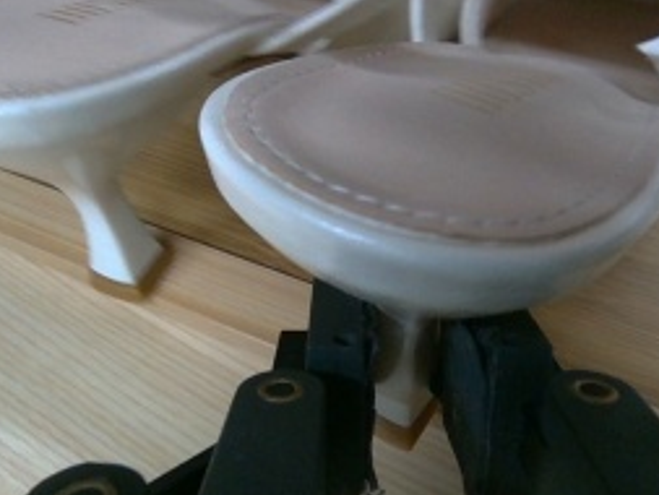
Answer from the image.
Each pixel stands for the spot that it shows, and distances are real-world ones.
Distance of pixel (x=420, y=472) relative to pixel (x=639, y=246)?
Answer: Just about 84 mm.
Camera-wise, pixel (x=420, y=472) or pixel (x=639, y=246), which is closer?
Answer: pixel (x=420, y=472)
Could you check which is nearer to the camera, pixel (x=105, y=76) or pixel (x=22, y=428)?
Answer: The nearer one is pixel (x=105, y=76).
